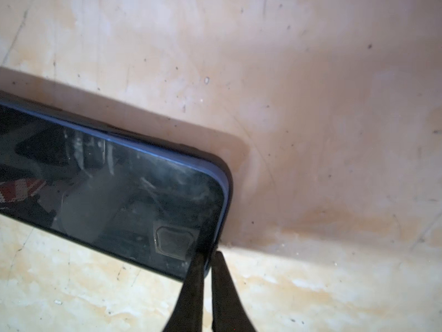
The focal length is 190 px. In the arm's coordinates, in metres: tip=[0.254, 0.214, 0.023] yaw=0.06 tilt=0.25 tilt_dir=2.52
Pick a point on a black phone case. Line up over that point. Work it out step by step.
Black phone case: at (227, 183)
Where the gripper would land: (210, 247)
Gap right in the picture ≈ 0.010 m
Gap up in the picture ≈ 0.044 m
Picture right, in the arm's axes = (cos(yaw), sin(yaw)) = (cos(0.06), sin(0.06)) = (0.998, 0.060)
Picture up, in the arm's axes = (-sin(yaw), cos(yaw)) = (-0.060, 0.998)
Move = gap right × picture right + gap up × picture up = 0.010 × (0.998, 0.060) + 0.044 × (-0.060, 0.998) = (0.007, 0.045) m
Target = tip + move = (0.254, 0.214) + (0.007, 0.045) = (0.261, 0.259) m
Length of the move = √(0.007² + 0.045²) = 0.046 m
Already lined up (within 0.02 m)? 0.046 ≥ 0.02, so no
